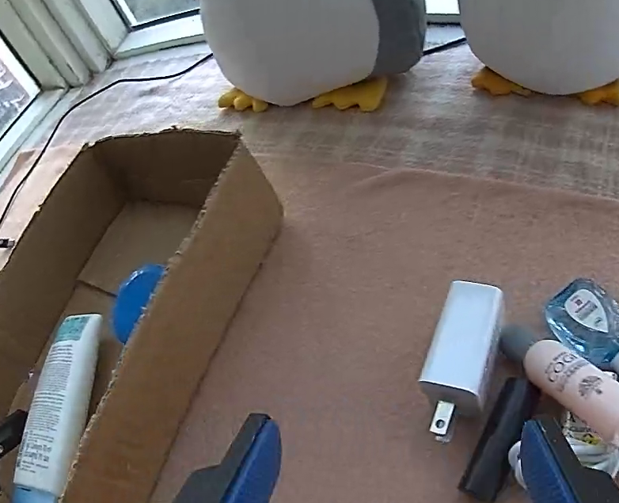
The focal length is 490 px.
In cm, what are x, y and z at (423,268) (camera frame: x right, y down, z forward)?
(5.7, 0.8, 24.3)

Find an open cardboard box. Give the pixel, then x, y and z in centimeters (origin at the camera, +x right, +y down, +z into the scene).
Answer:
(231, 254), at (-4.1, 0.1, 25.5)

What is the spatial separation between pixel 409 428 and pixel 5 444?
246 millimetres

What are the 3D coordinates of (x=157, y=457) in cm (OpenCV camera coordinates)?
(-8.1, 10.1, 22.5)

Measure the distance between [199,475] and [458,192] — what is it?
0.218 meters

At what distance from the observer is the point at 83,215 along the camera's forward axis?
34.3 cm

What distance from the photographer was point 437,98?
32.3cm

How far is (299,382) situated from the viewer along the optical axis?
0.761ft

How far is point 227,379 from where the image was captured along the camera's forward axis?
249mm

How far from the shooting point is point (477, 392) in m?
0.166

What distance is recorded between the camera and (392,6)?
29.6cm

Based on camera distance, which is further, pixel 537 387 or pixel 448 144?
pixel 448 144

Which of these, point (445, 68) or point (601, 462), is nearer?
point (601, 462)

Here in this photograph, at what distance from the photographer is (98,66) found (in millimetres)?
613

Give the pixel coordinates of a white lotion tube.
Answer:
[55, 390]

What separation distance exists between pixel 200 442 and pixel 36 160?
18.23 inches

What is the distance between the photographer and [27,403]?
294mm

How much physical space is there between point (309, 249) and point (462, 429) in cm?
13.3

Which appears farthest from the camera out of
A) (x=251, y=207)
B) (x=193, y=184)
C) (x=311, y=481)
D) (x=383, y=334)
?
(x=193, y=184)
